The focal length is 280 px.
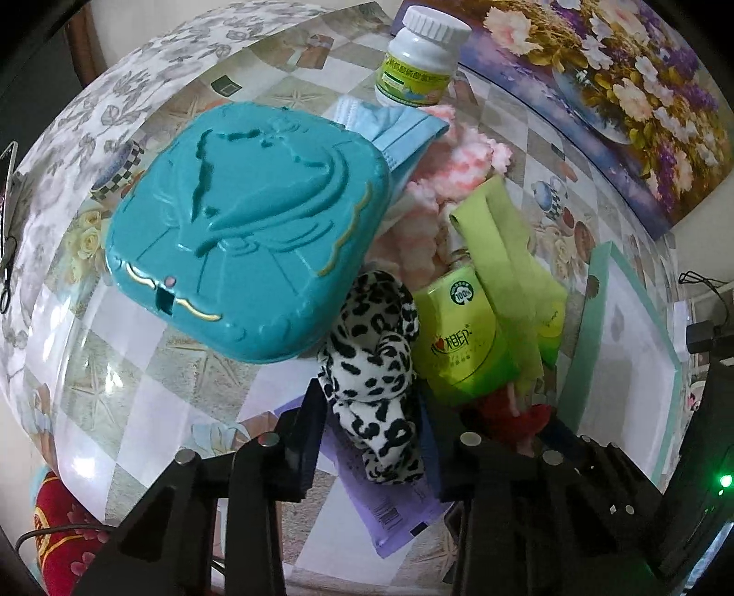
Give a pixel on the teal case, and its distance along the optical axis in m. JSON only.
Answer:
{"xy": [248, 229], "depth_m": 0.064}

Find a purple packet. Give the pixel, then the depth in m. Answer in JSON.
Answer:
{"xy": [390, 514], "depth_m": 0.114}

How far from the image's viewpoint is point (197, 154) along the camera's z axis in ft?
0.209

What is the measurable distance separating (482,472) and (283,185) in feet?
0.307

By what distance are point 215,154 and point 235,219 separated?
0.086 feet

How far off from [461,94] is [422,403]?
331 mm

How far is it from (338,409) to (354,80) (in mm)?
284

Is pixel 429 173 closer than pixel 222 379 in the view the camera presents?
No

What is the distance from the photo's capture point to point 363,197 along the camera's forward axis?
0.074m

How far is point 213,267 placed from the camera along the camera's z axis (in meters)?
0.061

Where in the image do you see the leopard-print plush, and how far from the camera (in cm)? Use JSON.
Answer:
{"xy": [372, 367], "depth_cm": 8.6}

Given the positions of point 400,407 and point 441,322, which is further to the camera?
point 441,322

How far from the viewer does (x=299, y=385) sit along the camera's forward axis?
142mm

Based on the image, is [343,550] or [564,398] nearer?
[343,550]

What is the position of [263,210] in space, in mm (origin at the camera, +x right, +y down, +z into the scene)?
(-26, -26, 64)

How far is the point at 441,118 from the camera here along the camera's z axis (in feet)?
0.586

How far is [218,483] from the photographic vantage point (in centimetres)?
6.4

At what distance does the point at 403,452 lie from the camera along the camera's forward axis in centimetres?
9.6

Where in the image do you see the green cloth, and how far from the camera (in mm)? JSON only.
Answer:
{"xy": [500, 257], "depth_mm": 130}

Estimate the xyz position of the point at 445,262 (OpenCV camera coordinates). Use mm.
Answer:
(44, -29, 149)

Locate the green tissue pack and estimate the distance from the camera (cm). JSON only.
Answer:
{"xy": [464, 339], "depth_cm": 12.5}

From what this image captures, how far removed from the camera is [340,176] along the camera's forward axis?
0.234ft
